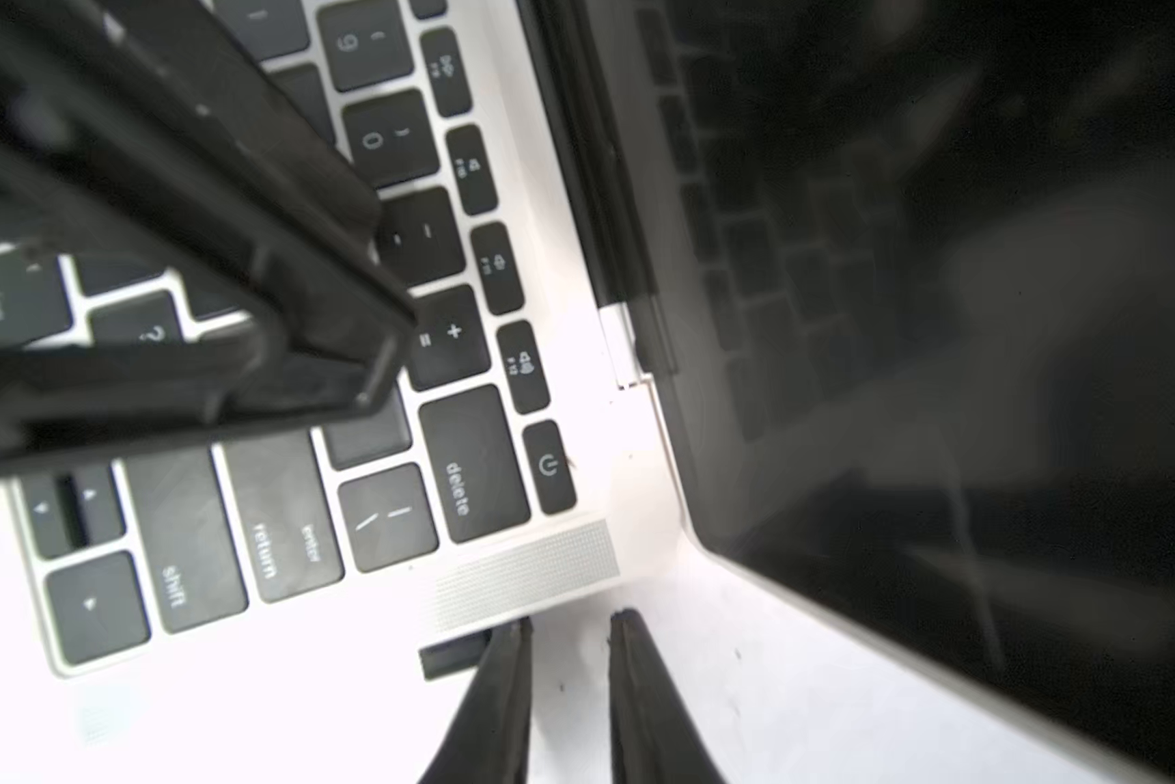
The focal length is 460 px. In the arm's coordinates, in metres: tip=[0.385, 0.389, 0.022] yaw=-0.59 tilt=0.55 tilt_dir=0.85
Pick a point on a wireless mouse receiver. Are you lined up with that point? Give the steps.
Wireless mouse receiver: at (452, 659)
Spot straight below the gripper: (574, 629)
Error right in the image ≈ -0.026 m
Error up in the image ≈ -0.004 m
Image right, in the arm's axes = (cos(yaw), sin(yaw)) = (cos(-0.59), sin(-0.59)) = (0.831, -0.556)
Image up, in the arm's axes = (-sin(yaw), cos(yaw)) = (0.556, 0.831)
Move = error right × image right + error up × image up = -0.026 × (0.831, -0.556) + (-0.004) × (0.556, 0.831) = (-0.024, 0.011) m
Goal = tip + move = (0.385, 0.389) + (-0.024, 0.011) = (0.361, 0.400) m
Distance to move = √((-0.024)² + 0.011²) = 0.026 m
Lined up (within 0.02 m)? 0.026 ≥ 0.02, so no
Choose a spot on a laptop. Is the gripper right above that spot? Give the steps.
Laptop: at (643, 504)
Spot straight below the gripper: (574, 629)
Error right in the image ≈ 0.013 m
Error up in the image ≈ 0.026 m
Image right, in the arm's axes = (cos(yaw), sin(yaw)) = (cos(-0.59), sin(-0.59)) = (0.831, -0.556)
Image up, in the arm's axes = (-sin(yaw), cos(yaw)) = (0.556, 0.831)
Move = error right × image right + error up × image up = 0.013 × (0.831, -0.556) + 0.026 × (0.556, 0.831) = (0.025, 0.014) m
Goal = tip + move = (0.385, 0.389) + (0.025, 0.014) = (0.410, 0.403) m
Distance to move = √(0.025² + 0.014²) = 0.029 m
Lined up (within 0.02 m)? 0.029 ≥ 0.02, so no
